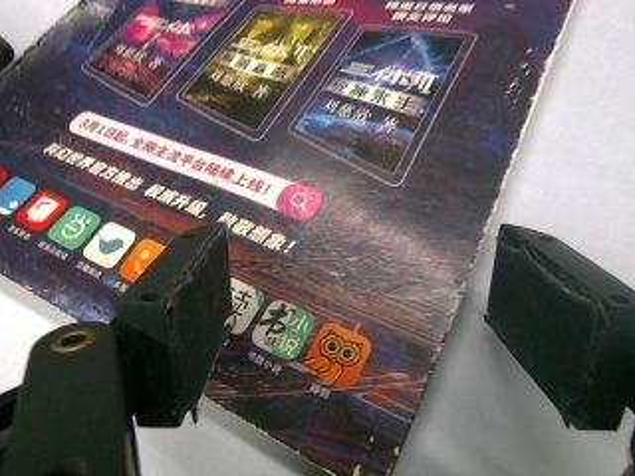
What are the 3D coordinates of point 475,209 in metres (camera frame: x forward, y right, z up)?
(0.116, 0.043, 0.008)

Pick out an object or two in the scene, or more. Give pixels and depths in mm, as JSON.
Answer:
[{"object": "magazine", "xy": [302, 149], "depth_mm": 133}]

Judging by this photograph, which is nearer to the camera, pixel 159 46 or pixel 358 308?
pixel 358 308

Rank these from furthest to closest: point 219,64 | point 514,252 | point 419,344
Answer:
1. point 219,64
2. point 419,344
3. point 514,252

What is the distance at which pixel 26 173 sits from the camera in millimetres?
144

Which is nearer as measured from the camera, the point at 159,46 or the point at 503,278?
the point at 503,278

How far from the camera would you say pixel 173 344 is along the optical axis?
0.208 ft

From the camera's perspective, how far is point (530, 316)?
75 mm

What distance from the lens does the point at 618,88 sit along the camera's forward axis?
5.23 inches

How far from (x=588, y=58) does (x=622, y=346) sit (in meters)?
0.120

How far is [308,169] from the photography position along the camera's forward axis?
12.9 cm

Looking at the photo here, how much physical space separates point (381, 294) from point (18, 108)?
15.2 centimetres

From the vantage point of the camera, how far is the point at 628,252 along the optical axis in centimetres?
10.6

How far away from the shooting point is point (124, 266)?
0.117m

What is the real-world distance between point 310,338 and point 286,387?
1.3 cm

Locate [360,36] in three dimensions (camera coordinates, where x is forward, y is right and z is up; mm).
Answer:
(153, 15, 72)

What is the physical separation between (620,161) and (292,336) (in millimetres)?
103

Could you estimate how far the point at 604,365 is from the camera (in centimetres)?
6.1
